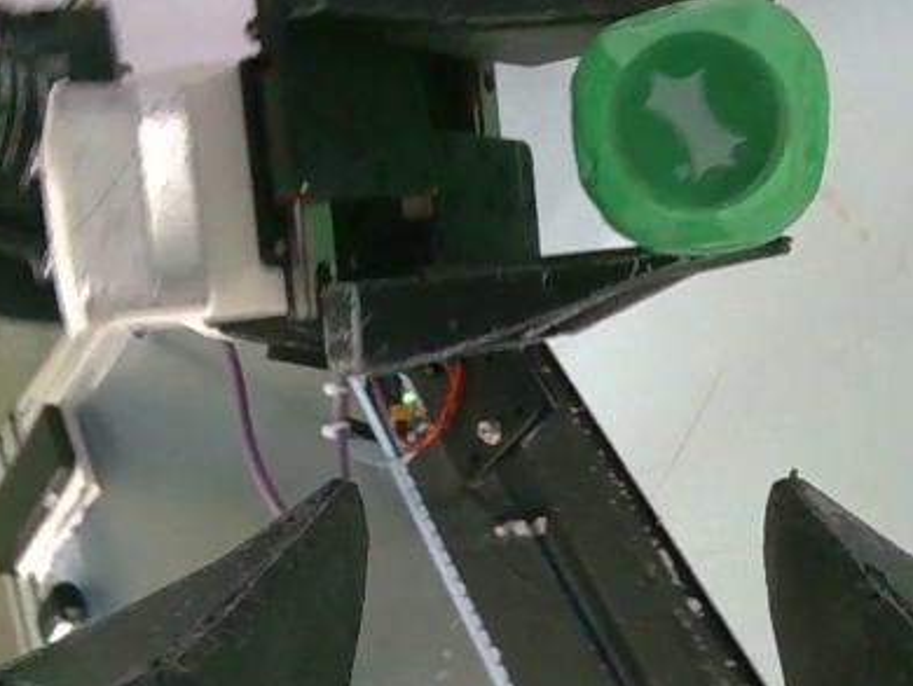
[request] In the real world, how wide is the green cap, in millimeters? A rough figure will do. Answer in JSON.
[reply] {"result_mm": 54}
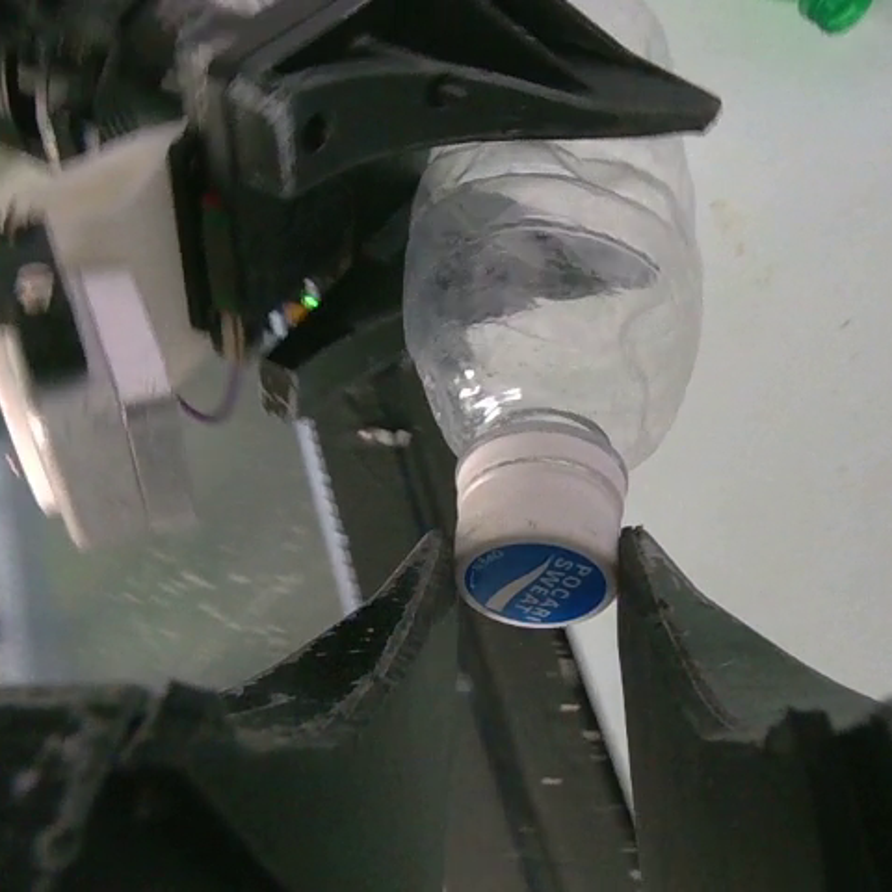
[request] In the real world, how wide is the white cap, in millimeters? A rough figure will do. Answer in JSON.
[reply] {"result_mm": 26}
